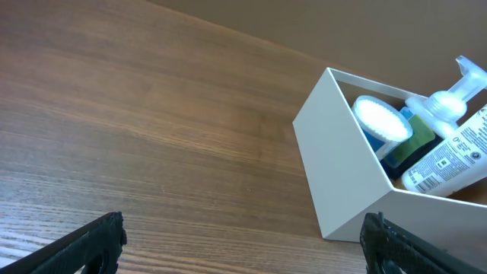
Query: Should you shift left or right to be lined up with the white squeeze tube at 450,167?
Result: Right
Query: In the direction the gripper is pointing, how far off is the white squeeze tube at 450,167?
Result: Around 0.165 m
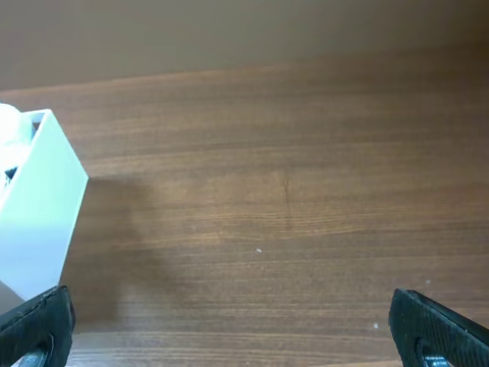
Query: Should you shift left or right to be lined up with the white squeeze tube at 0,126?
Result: Left
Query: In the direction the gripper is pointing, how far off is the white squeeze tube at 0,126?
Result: Around 0.213 m
